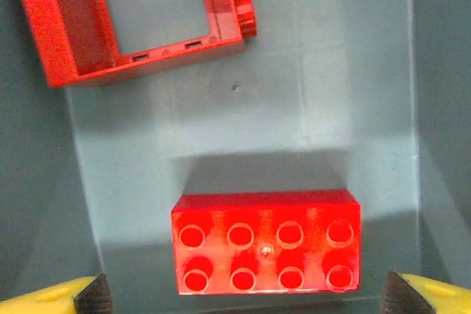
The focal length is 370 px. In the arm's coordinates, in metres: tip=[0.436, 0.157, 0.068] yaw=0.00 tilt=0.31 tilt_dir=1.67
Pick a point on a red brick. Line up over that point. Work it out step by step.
Red brick: pixel (265, 243)
Where the gripper would land: (247, 251)
Gap right in the image ≈ 0.006 m
Gap up in the image ≈ 0.002 m
Image right, in the arm's axes = (cos(yaw), sin(yaw)) = (cos(0.00), sin(0.00)) = (1.000, 0.000)
Image up, in the arm's axes = (-sin(yaw), cos(yaw)) = (0.000, 1.000)
Move = gap right × image right + gap up × image up = 0.006 × (1.000, 0.000) + 0.002 × (0.000, 1.000) = (0.006, 0.002) m
New position = tip + move = (0.436, 0.157) + (0.006, 0.002) = (0.442, 0.159) m
Length of the move = √(0.006² + 0.002²) = 0.006 m
Lined up already (within 0.02 m)? 0.006 < 0.02, so yes
